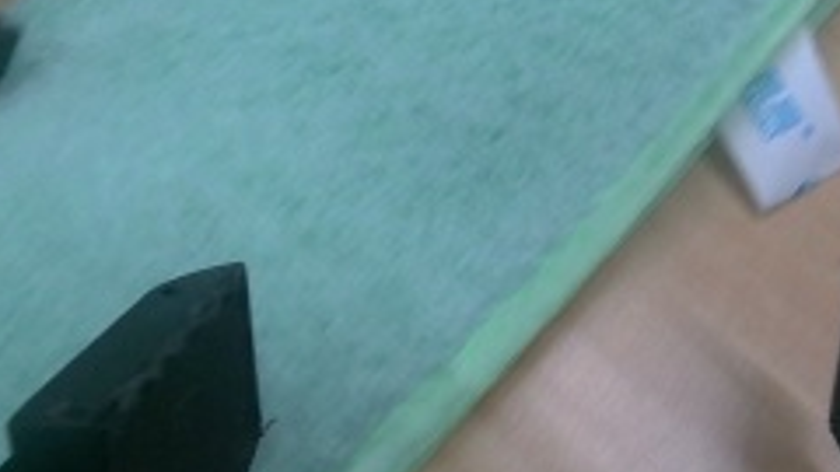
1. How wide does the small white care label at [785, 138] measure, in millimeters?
Probably around 21mm.
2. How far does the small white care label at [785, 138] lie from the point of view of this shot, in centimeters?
Roughly 13.1cm from the viewpoint.
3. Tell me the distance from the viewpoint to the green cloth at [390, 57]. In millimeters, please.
Depth: 141mm.
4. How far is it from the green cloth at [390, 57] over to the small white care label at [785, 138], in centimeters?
Close to 7.2cm.
